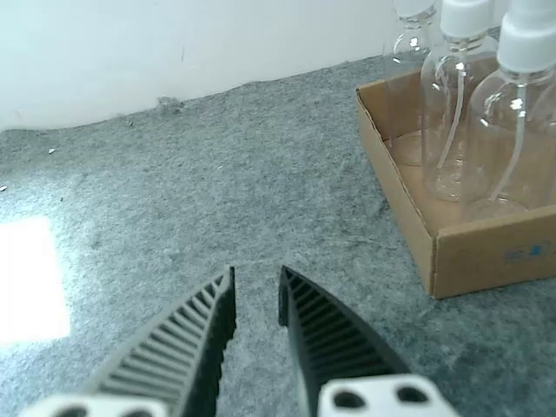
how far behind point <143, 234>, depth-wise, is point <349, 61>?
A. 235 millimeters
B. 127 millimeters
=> B
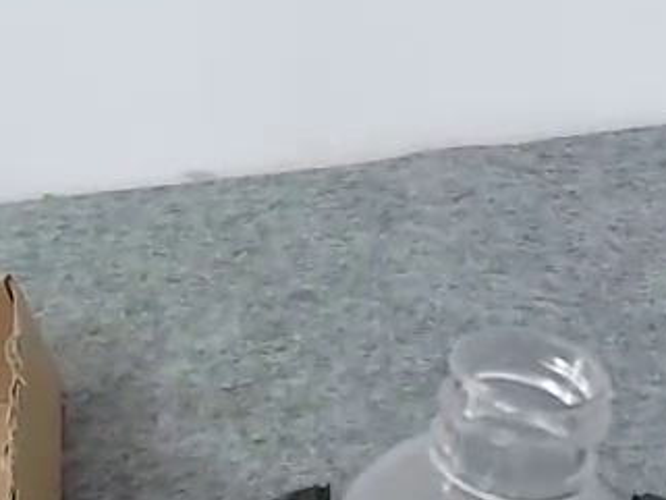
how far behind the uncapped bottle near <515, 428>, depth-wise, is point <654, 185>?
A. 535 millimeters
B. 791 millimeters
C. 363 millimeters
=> C
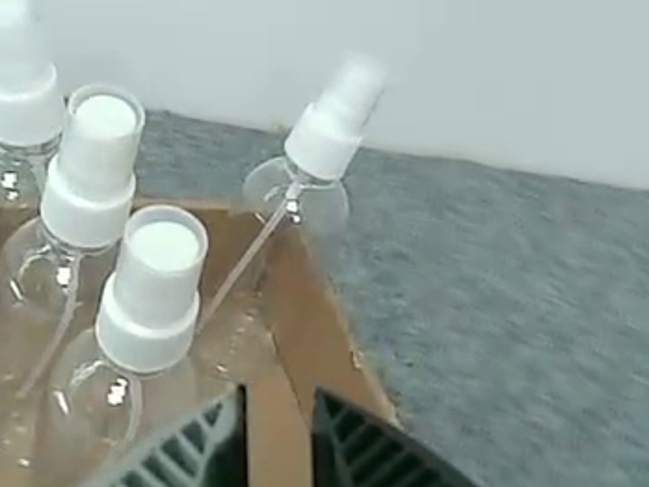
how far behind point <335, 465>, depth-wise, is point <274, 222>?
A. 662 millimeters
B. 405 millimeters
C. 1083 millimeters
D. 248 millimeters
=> D
